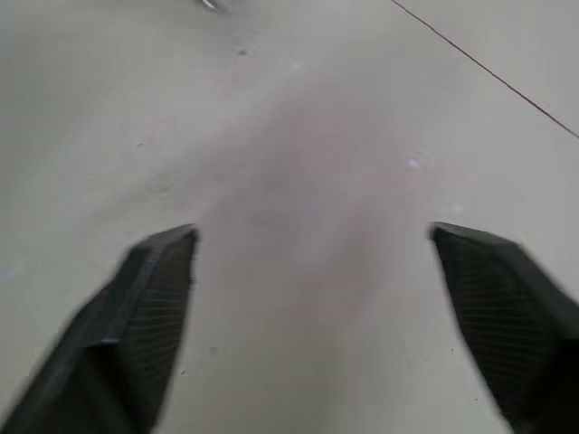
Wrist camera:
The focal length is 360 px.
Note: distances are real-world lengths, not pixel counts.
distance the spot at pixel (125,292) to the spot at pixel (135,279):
0.3cm
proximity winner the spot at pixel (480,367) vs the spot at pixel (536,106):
the spot at pixel (480,367)
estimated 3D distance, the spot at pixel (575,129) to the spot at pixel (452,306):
23.6cm
